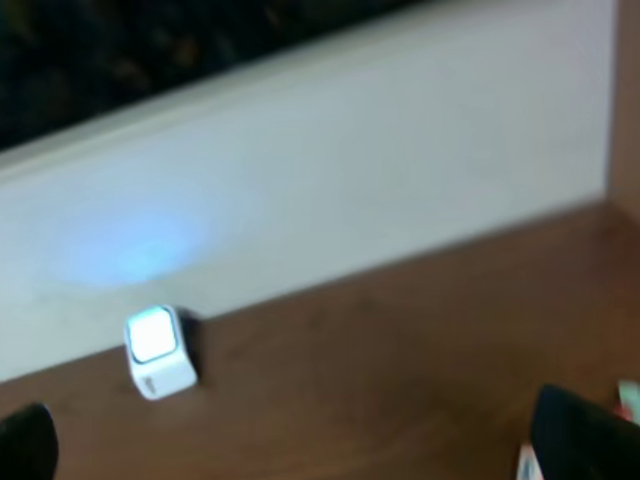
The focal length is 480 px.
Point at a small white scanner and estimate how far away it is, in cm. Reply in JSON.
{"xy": [164, 377], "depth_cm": 73.3}
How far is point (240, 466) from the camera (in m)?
0.63
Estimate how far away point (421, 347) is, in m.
0.70
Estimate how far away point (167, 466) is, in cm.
65.6
